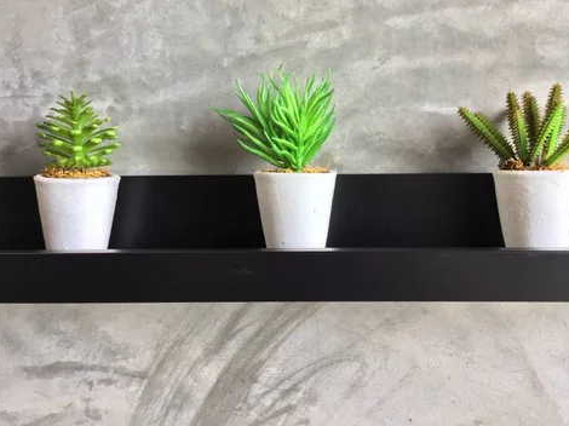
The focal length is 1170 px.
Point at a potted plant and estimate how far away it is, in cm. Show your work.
Pixel: (291, 157)
Endpoints: (279, 68), (300, 247)
Size in the image = √((300 - 279)² + (247 - 68)²) = 180 px
Real size ≈ 15.6 cm
Depth = focal length · real size / size in the image = 1170 · 15.6 / 180 = 101.4 cm
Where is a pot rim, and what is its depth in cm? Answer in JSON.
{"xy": [536, 172], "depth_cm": 99.6}
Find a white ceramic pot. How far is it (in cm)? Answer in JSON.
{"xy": [536, 207], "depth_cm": 99.8}
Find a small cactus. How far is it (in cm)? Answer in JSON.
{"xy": [533, 131], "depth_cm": 102.3}
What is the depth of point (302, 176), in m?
0.997
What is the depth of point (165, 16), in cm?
108.0
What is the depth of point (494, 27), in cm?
107.1
